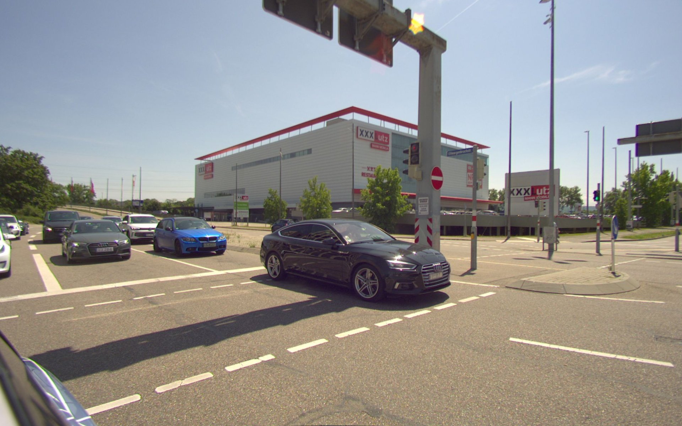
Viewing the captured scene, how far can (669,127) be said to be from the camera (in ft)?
60.6

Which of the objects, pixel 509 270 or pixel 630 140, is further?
pixel 630 140

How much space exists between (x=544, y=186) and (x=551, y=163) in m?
15.8

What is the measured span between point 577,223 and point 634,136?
33726mm

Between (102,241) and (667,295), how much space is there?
49.1 ft

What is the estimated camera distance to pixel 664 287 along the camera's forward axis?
301 inches

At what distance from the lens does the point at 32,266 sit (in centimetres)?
1112

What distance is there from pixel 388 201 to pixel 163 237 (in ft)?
93.9

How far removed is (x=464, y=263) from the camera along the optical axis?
38.0 feet

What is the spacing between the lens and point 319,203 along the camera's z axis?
1949 inches

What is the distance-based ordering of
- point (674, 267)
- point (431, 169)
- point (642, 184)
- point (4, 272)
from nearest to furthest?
point (431, 169) → point (4, 272) → point (674, 267) → point (642, 184)

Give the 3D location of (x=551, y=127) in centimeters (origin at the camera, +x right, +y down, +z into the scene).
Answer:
(1197, -455, 1967)

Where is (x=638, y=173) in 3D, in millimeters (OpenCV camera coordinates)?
(49207, -6097, 57517)

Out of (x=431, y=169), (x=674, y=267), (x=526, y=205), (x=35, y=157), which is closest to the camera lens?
(x=431, y=169)

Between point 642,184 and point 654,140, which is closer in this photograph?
point 654,140

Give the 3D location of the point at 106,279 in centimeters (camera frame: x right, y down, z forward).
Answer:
(-550, 159, 852)

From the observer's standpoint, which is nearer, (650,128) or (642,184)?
(650,128)

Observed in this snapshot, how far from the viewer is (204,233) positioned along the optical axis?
13.7 m

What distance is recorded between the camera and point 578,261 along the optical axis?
44.2ft

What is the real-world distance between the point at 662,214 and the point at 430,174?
6570 centimetres

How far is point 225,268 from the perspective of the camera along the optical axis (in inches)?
395

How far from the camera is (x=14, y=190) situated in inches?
2587

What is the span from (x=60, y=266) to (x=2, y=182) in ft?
252
